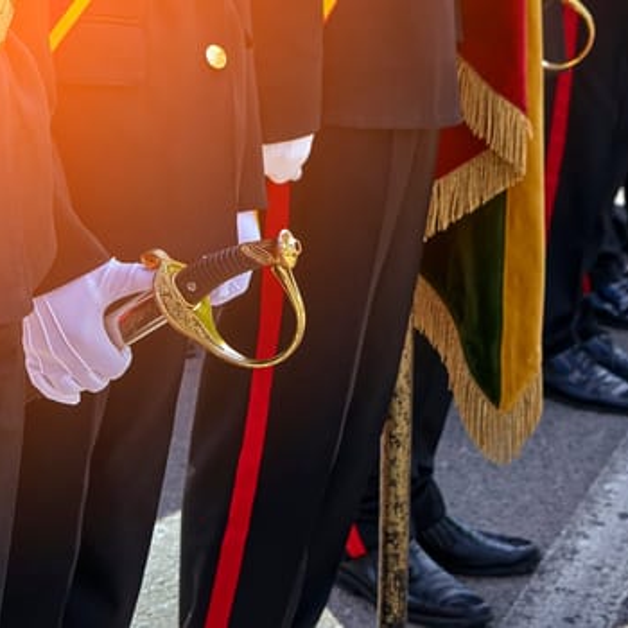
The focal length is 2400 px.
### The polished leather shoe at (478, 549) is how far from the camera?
342 cm

